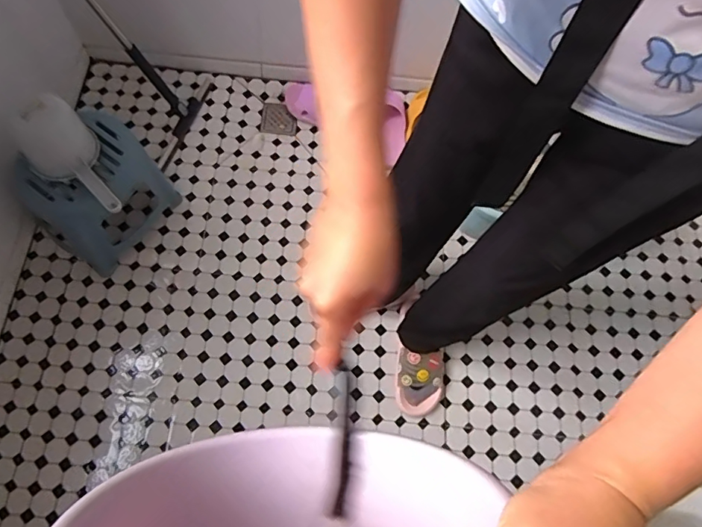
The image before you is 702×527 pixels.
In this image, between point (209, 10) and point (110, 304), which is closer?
point (110, 304)

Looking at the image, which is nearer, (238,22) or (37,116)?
(37,116)

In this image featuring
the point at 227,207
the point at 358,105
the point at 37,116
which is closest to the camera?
the point at 358,105

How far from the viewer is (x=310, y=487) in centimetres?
40.0

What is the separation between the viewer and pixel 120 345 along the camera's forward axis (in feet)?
1.603

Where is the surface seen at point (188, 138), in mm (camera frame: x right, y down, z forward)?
(-441, -337, 1267)

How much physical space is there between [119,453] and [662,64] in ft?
1.778

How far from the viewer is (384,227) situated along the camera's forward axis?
0.336 m

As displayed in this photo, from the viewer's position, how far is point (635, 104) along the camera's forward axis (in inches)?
15.70

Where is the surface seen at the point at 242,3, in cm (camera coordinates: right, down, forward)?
(-29.0, -68.5, 124.9)

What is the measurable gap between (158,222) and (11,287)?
0.376 meters

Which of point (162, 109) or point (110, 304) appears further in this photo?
point (162, 109)

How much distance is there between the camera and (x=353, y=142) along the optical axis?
0.317 meters

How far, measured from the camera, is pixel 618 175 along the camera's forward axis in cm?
48.3

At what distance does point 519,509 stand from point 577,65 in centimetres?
31.2

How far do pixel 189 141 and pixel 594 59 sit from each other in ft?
3.618

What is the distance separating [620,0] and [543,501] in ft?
1.017

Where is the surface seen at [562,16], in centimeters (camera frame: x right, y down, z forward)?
(15.3, -18.2, 37.5)

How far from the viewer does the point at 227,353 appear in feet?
1.634

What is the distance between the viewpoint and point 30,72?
3.529 feet

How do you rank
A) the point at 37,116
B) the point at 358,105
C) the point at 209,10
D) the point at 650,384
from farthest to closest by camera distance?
the point at 209,10 > the point at 37,116 > the point at 358,105 > the point at 650,384

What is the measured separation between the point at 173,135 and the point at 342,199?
1.076 meters

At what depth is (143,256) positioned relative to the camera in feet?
3.727
